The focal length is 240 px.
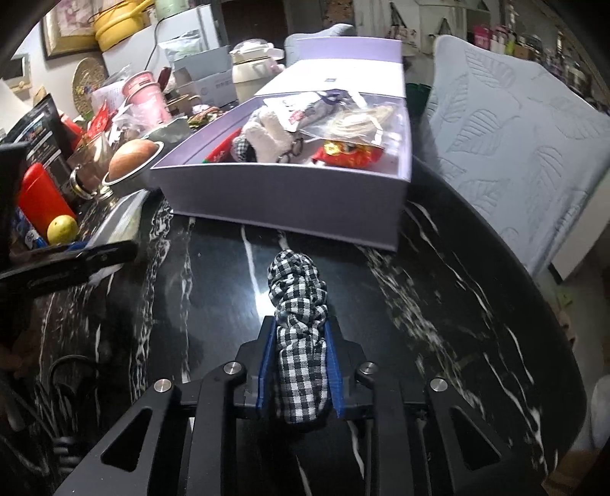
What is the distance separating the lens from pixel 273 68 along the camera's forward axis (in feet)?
1.113

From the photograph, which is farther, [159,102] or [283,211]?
[159,102]

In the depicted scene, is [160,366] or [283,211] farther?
[283,211]

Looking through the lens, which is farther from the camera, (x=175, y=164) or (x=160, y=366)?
(x=175, y=164)

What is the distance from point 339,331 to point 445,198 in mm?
172

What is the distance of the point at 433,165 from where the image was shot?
411 mm

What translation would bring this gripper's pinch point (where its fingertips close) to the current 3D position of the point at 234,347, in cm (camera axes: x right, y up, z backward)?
(-4.1, -1.5, 0.0)

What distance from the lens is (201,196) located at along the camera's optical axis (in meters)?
0.185

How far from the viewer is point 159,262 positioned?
18.1cm

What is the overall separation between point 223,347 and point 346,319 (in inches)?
2.96

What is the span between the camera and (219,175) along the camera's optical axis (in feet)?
0.520

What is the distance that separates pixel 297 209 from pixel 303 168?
0.034 metres

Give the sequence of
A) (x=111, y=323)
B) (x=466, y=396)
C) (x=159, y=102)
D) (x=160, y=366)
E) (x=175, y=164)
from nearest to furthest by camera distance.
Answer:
(x=466, y=396)
(x=160, y=366)
(x=111, y=323)
(x=175, y=164)
(x=159, y=102)

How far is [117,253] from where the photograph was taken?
0.477ft

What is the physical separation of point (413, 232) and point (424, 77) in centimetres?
224.5

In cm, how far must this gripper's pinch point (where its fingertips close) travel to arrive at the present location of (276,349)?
2.9

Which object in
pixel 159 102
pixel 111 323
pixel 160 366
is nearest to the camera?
pixel 160 366

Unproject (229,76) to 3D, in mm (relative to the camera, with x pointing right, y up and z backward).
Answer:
(-196, 510, -482)

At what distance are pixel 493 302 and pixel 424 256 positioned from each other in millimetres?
64

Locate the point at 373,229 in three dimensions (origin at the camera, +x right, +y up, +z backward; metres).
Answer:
(0.049, 0.021, -0.151)

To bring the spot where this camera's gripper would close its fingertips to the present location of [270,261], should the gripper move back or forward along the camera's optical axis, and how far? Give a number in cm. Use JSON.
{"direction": "forward", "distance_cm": 3.6}

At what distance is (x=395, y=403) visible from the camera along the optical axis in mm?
59

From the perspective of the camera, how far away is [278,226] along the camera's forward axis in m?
0.181

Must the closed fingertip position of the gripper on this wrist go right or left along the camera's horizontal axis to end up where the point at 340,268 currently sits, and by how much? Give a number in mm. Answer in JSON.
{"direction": "right", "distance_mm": 25}

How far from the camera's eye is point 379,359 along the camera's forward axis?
0.115 metres

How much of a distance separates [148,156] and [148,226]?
0.283ft

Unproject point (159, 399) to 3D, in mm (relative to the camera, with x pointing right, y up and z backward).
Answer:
(-47, -46, -58)
